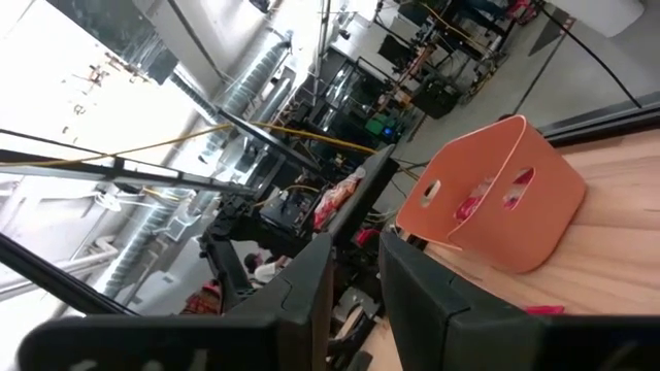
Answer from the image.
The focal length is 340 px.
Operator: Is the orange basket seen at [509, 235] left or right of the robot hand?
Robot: right
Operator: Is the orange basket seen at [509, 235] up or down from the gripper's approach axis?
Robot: down
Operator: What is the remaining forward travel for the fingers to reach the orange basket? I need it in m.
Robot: 0.251 m
